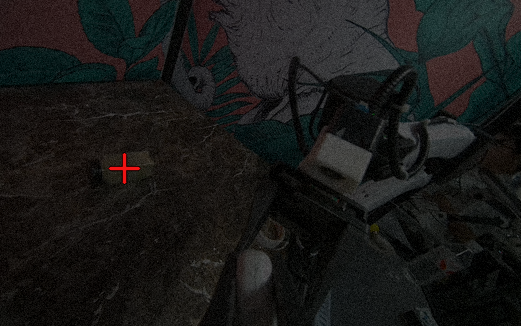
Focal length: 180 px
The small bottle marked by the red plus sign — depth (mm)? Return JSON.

{"answer_mm": 354}

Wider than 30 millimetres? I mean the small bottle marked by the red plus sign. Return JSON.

{"answer": true}

